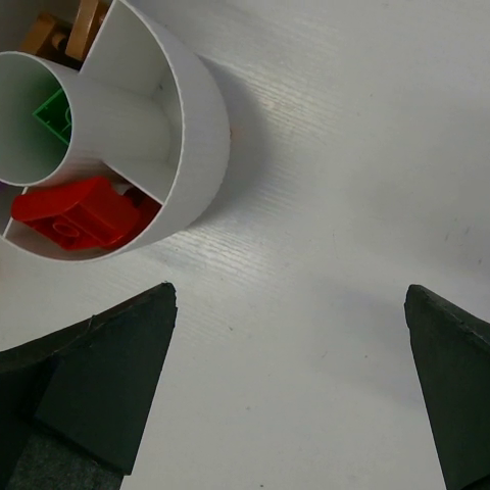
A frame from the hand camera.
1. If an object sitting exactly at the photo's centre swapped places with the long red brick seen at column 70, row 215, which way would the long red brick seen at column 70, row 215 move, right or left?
right
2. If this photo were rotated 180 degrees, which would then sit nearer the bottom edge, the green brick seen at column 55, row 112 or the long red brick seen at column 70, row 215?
the green brick
